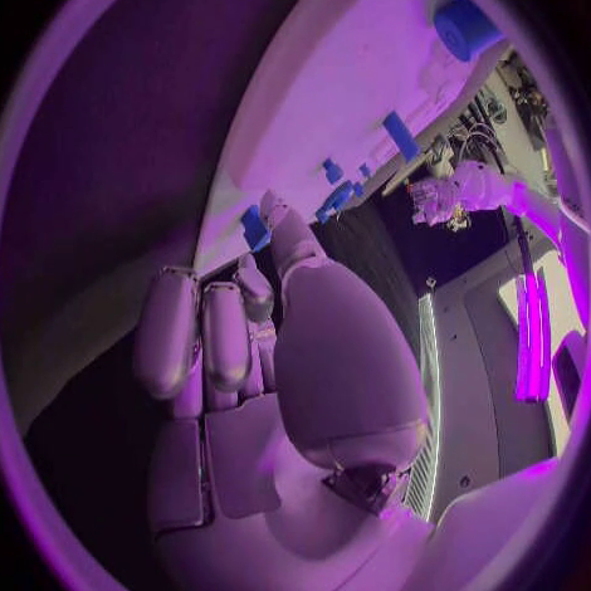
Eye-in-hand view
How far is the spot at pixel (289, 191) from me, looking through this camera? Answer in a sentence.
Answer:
I'd say 135 mm.
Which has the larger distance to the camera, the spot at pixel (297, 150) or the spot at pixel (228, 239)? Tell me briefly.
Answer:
Farther: the spot at pixel (228, 239)
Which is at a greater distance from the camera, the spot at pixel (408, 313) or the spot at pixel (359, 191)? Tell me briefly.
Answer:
The spot at pixel (408, 313).
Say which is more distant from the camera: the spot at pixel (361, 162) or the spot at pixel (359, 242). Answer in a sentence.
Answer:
The more distant is the spot at pixel (359, 242).
